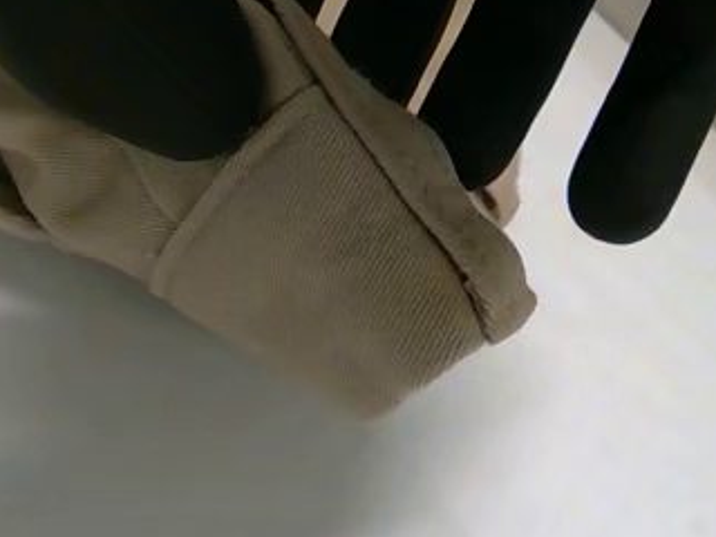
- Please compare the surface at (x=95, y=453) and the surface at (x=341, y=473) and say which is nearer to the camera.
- The surface at (x=95, y=453), it seems.
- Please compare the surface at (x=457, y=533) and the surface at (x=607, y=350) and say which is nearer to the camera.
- The surface at (x=457, y=533), it seems.
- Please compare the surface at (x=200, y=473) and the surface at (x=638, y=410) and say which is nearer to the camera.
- The surface at (x=200, y=473), it seems.
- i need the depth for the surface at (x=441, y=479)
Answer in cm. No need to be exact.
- Somewhere near 20 cm.
